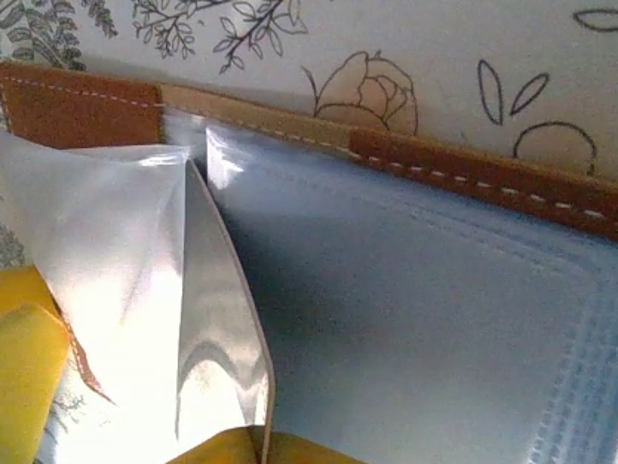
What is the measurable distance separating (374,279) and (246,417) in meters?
0.040

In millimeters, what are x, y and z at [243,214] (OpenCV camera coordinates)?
(-12, -3, 102)

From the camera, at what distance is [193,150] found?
0.346 feet

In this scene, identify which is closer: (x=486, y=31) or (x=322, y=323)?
(x=486, y=31)

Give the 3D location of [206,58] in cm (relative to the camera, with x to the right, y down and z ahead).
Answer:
(-1.8, -3.0, 9.8)

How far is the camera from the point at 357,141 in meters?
0.083

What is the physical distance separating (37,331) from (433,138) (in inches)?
4.58

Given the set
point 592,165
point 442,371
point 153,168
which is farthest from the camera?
point 153,168

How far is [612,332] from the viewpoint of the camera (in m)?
0.069

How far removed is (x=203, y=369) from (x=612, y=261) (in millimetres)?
84

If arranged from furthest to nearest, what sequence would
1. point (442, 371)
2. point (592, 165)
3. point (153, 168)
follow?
point (153, 168), point (442, 371), point (592, 165)

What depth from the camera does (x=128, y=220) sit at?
12.4 centimetres

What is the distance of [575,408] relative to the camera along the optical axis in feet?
0.247

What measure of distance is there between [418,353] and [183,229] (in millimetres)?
53

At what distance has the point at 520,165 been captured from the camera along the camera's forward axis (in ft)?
0.232

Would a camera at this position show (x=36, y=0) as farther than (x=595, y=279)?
Yes

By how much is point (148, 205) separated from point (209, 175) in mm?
21

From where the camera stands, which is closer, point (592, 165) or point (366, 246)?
point (592, 165)

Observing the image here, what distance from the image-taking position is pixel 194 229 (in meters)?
0.111

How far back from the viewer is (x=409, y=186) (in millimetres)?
80

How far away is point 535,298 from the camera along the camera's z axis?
74mm

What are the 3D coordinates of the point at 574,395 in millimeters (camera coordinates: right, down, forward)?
(33, 20, 75)

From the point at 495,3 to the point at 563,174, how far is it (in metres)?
0.021
